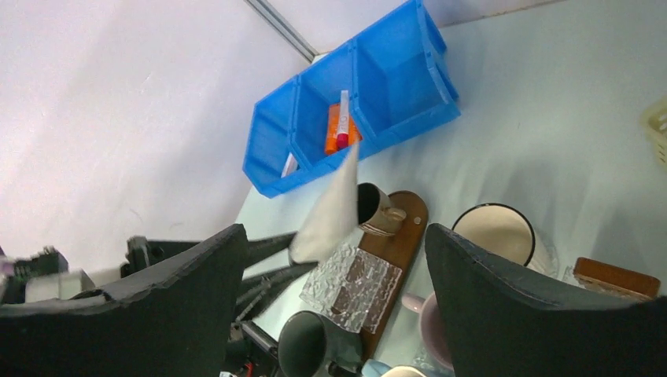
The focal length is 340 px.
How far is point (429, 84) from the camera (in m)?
0.643
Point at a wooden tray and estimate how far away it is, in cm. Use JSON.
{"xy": [396, 249], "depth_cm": 51.3}
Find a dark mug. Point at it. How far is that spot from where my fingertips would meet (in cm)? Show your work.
Where the fingertips would meet: at (334, 229), depth ≈ 14.9 cm
Dark mug: at (329, 355), depth ≈ 41.5 cm
Ahead = object depth - fingertip depth = 41.5 - 14.9 = 26.6 cm
Right of the fingertips ≈ -0.7 cm
Down from the fingertips ≈ 18.7 cm
Total distance = √(ahead² + right² + down²) = √(26.6² + (-0.7)² + 18.7²) = 32.5 cm
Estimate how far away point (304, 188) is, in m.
0.762
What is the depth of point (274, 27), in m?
0.949
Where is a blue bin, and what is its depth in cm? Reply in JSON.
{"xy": [403, 96], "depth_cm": 67.6}
